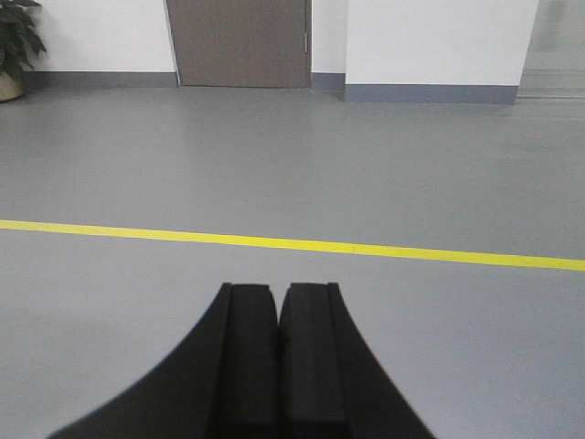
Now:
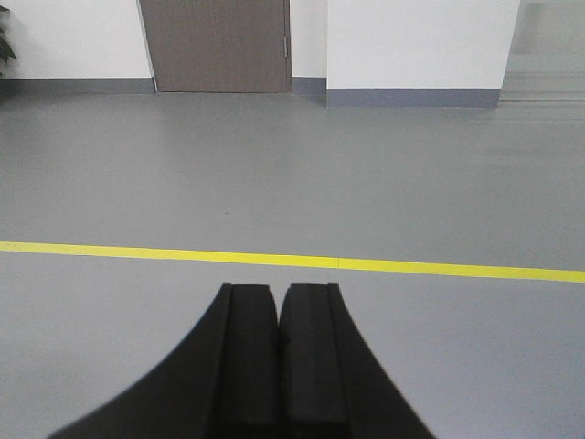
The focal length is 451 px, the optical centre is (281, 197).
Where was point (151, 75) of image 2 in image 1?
[174, 69]
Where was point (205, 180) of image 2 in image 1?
[225, 169]
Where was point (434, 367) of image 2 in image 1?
[442, 345]
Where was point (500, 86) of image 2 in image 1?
[518, 83]
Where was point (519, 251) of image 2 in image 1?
[530, 242]
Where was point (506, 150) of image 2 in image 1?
[522, 146]
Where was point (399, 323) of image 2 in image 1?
[410, 305]
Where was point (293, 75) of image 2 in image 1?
[313, 71]
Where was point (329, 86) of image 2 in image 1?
[348, 81]
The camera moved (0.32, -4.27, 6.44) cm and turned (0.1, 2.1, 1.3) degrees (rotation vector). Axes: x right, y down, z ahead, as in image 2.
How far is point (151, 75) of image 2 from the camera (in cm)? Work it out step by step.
Same point in image 1: (174, 69)
Lens distortion: small
Without the rotation = (174, 69) rotated by (-0.1, -2.1, -1.3) degrees = (154, 71)
Parallax in y = 71 - 75 = -4 px, too small to triangulate
Depth ≈ 301.7 cm
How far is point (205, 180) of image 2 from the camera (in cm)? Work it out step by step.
Same point in image 1: (225, 169)
Lens distortion: small
Without the rotation = (225, 169) rotated by (-0.1, -2.1, -1.3) degrees = (208, 171)
Parallax in y = 171 - 180 = -9 px, too small to triangulate
Depth ≈ 200.9 cm
